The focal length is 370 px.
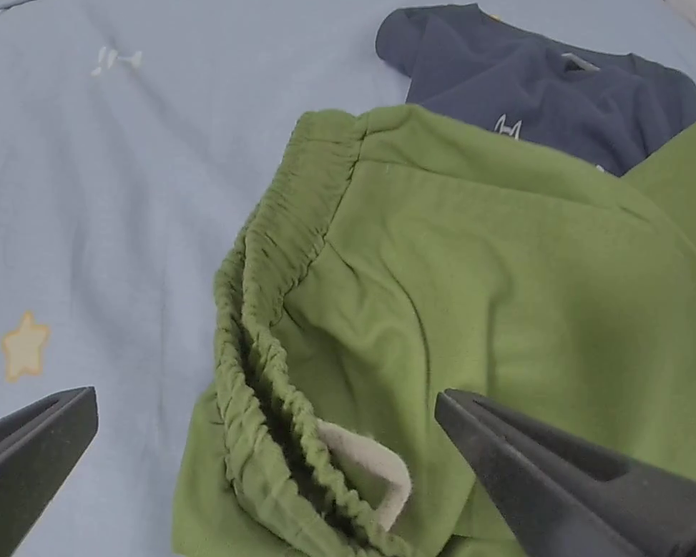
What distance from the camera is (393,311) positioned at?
14.0cm

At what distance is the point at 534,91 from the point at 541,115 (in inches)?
0.81

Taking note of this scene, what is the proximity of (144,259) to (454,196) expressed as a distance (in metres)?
0.148

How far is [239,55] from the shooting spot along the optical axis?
0.236 m

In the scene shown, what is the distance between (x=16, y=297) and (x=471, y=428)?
0.704ft

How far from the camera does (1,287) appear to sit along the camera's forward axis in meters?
0.150

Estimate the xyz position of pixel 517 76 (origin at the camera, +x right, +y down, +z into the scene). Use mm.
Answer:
(104, -111, 193)

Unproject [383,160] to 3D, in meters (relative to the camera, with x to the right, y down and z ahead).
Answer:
(0.016, -0.048, 0.151)

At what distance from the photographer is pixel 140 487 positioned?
0.422 feet

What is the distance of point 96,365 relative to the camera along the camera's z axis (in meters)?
0.145

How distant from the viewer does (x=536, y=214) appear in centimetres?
13.8

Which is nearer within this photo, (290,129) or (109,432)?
(109,432)

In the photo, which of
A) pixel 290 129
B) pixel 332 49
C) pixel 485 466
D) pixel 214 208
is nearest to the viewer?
pixel 485 466

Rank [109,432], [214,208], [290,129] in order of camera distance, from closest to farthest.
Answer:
[109,432], [214,208], [290,129]

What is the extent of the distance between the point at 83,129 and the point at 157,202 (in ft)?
0.327

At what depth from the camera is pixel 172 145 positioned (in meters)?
0.197

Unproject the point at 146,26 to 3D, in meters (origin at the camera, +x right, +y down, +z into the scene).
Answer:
(-0.175, -0.227, 0.252)

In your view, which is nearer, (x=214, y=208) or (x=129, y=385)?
(x=129, y=385)

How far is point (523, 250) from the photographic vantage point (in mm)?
137

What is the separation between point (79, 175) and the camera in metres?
0.183

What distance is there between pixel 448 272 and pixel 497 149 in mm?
52

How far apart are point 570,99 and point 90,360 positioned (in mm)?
298

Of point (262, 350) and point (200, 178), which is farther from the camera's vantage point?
point (200, 178)
